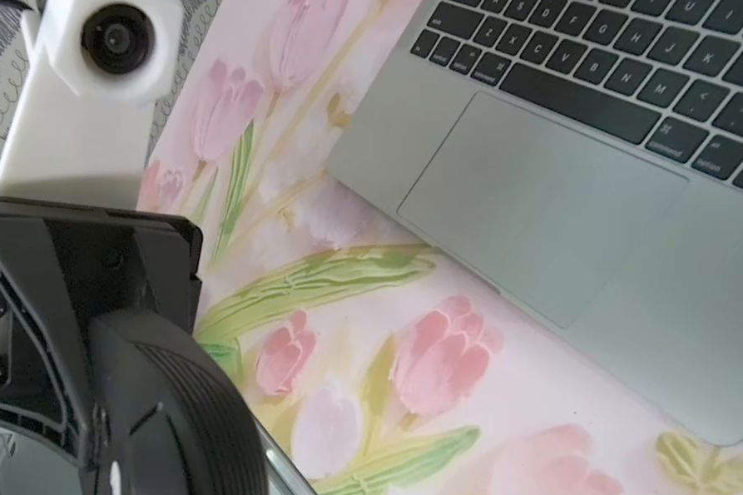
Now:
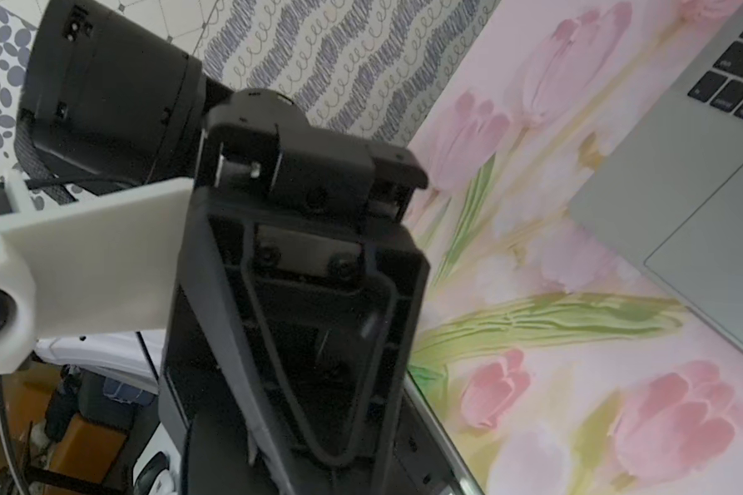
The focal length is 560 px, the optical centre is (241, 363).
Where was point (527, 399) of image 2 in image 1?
[315, 358]
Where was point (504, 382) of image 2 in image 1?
[293, 345]
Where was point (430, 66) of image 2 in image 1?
hidden
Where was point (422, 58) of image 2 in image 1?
hidden
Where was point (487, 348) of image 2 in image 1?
[273, 314]
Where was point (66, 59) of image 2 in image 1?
moved
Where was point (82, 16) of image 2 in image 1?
moved
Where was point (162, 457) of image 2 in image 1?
out of view
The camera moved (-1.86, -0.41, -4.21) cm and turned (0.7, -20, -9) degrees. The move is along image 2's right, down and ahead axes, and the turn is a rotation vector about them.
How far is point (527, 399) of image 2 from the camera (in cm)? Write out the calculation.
Match in image 1: (315, 358)
Lens distortion: small
With the camera's turn undone = (315, 358) rotated by (-0.7, 20, 9) degrees = (531, 394)
Disparity in y = 394 - 399 = -5 px, too small to triangulate
Estimated depth: about 42.1 cm
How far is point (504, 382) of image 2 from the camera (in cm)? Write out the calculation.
Match in image 1: (293, 345)
Lens distortion: small
With the camera's turn undone = (293, 345) rotated by (-0.7, 20, 9) degrees = (507, 376)
Disparity in y = 376 - 382 = -6 px, too small to triangulate
Estimated depth: about 44.5 cm
